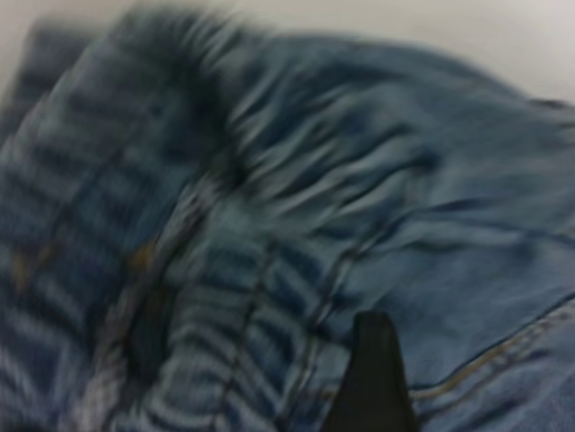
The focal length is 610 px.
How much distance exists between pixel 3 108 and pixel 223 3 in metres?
0.072

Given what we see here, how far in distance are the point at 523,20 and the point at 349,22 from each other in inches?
3.50

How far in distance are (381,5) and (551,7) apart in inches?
3.62

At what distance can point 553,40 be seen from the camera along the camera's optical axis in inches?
10.60

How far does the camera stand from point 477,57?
0.249 metres

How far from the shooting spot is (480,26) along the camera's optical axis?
247 mm

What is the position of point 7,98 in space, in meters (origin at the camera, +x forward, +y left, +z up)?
(0.168, 0.075, 0.032)

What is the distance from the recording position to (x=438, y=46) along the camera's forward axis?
23.8 cm

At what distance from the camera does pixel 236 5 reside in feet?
0.640

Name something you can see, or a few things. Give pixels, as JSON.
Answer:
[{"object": "ruched waistband", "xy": [177, 304]}]

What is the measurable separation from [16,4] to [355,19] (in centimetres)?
11.0

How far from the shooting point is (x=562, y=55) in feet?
0.897

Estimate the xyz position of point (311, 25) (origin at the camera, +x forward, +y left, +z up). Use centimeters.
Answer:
(21.0, -0.8, 6.5)

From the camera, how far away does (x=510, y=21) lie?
0.255 metres

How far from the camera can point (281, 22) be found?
0.204 metres
